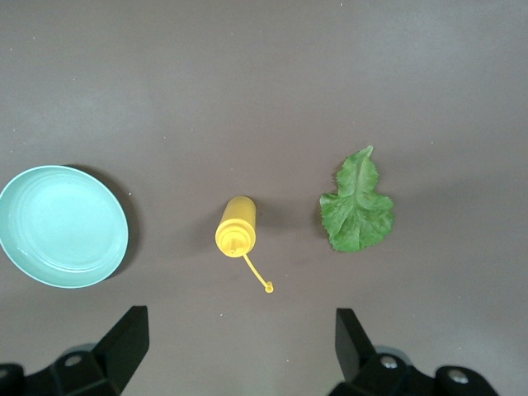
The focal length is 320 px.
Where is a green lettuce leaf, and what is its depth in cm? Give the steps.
Position in the image: (357, 206)
Opposite edges: (340, 167), (370, 246)
Size in the image = √((370 − 340)² + (246 − 167)²) = 85 px
Actual size ≈ 14.2 cm
Distance from the camera = focal length × actual size / size in the image = 320 × 14.2 / 85 = 53.5 cm
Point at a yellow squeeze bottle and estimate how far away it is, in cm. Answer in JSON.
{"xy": [236, 227], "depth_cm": 36.4}
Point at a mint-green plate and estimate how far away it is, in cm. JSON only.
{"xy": [62, 225], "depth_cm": 50.3}
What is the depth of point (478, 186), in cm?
50.9
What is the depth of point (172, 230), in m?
0.52
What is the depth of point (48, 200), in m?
0.49
